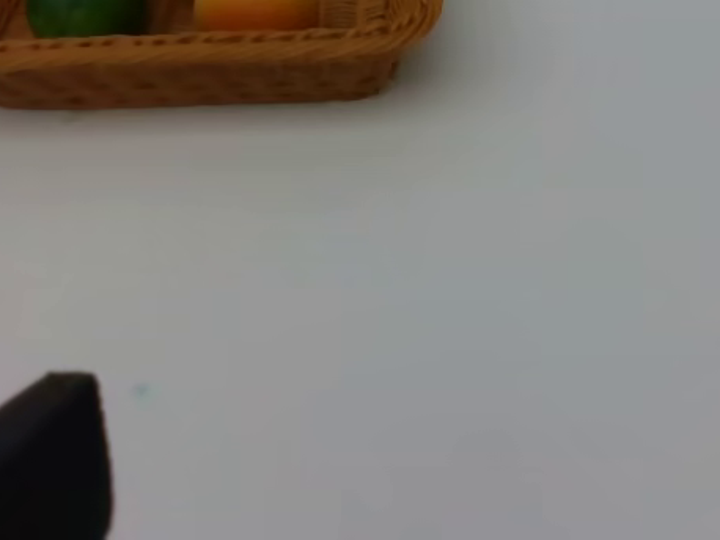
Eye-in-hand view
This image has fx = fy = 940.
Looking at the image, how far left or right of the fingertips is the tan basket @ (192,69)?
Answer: left 0.136 metres
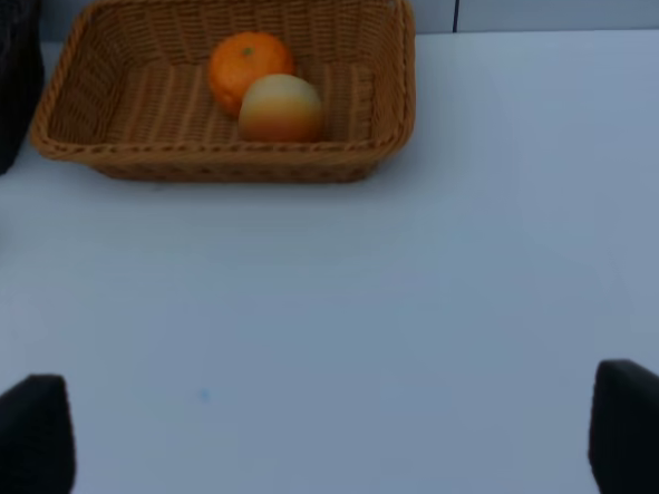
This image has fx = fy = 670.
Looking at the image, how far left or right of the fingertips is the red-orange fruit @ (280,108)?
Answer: left 0.024 metres
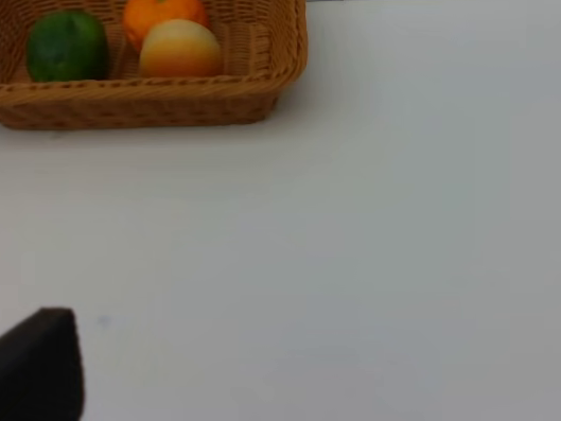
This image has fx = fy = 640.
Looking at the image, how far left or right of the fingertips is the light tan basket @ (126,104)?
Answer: left 0.145 metres
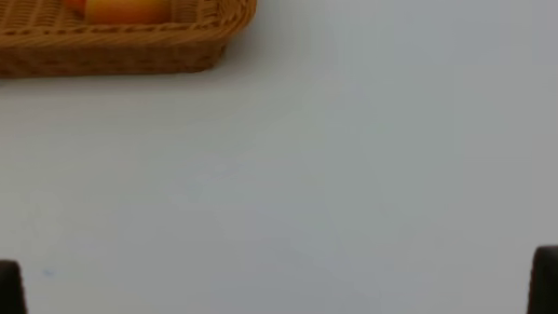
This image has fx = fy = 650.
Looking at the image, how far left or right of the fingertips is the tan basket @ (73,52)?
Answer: left 0.144 metres
